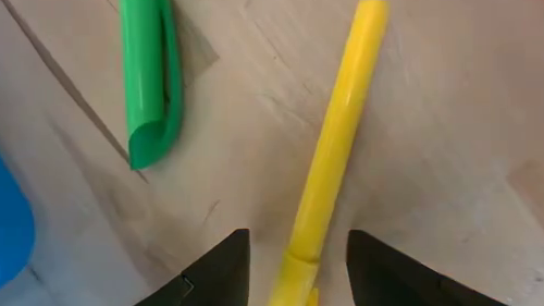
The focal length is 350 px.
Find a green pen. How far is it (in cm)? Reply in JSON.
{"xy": [151, 72], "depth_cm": 10.6}
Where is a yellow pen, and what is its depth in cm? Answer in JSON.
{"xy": [324, 185], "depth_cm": 10.3}
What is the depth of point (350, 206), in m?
0.11
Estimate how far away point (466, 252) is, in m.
0.10
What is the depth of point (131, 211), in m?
0.12
